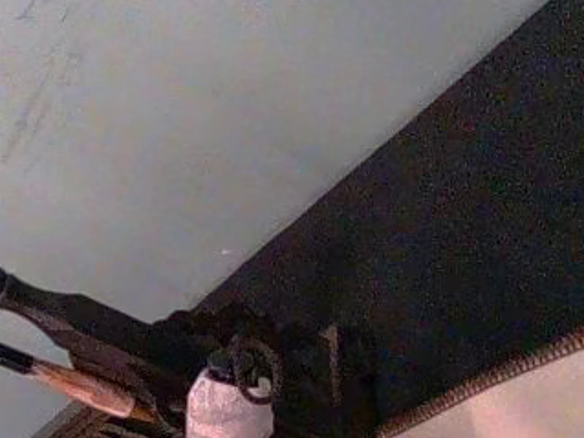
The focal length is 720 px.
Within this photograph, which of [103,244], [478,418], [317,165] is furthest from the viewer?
[103,244]

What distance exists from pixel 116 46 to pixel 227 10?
58 millimetres

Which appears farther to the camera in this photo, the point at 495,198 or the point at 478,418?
the point at 495,198

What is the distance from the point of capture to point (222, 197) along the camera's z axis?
419 millimetres

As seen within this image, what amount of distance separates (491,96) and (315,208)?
0.119 meters

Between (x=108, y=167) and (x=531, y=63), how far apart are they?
222 millimetres

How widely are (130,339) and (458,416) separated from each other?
11.6 centimetres

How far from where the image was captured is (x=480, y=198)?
30.5cm

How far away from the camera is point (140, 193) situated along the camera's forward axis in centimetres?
41.8

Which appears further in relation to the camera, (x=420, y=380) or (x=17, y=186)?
(x=17, y=186)

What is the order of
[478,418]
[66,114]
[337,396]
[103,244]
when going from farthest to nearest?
[103,244]
[66,114]
[337,396]
[478,418]

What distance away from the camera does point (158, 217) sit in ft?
1.419

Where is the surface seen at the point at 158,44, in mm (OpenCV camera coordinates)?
(-64, -84, 342)

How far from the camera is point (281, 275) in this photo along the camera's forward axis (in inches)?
16.22

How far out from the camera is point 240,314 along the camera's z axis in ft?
0.920

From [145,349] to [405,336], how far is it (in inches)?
4.66

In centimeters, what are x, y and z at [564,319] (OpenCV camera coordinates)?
(8.7, 3.3, 24.8)

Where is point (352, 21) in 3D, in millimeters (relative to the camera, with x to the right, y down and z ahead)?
(26, -90, 336)

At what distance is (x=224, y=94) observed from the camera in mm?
365

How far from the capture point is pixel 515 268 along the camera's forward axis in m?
0.274

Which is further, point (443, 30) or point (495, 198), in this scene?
point (443, 30)

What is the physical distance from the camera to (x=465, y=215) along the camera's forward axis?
308 millimetres

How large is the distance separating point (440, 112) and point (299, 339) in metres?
0.131
